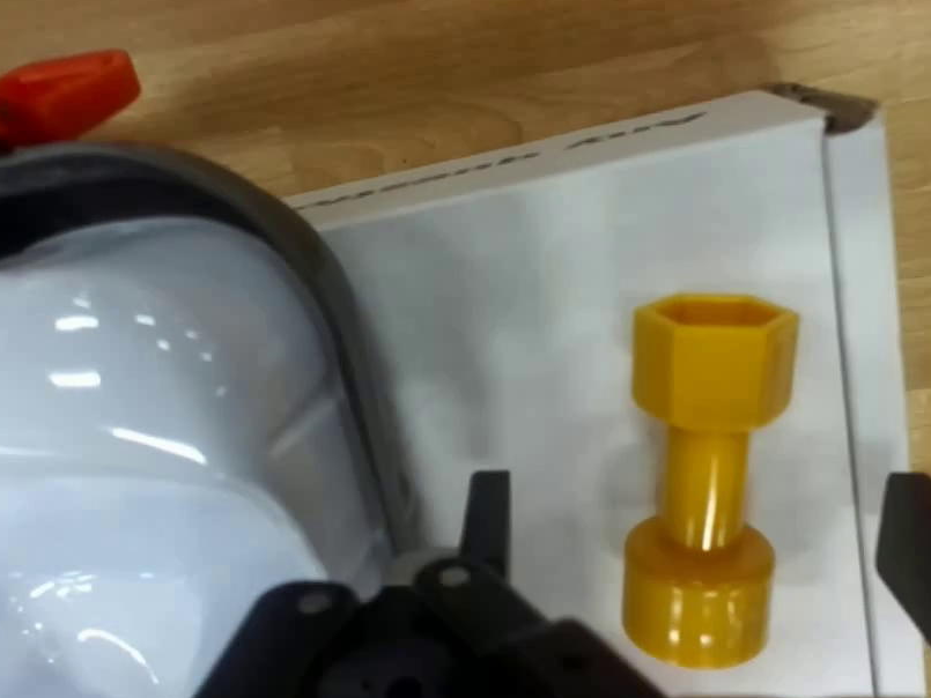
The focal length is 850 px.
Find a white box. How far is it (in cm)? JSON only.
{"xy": [546, 268], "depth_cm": 16.5}
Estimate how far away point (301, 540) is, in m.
0.133
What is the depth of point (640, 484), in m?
0.182
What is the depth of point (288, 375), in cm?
13.0
